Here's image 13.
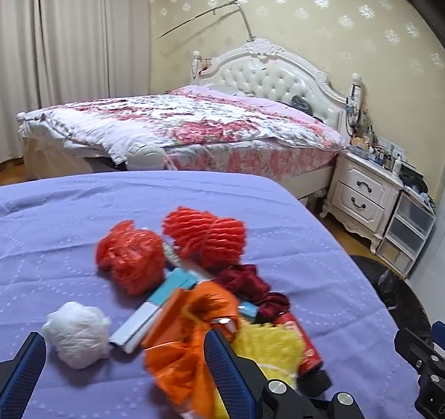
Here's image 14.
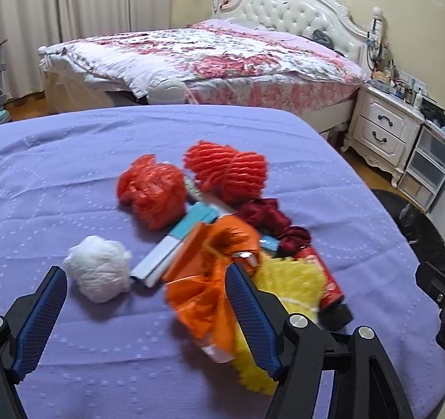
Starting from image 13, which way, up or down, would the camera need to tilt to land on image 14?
Down.

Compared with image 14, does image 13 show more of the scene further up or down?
Up.

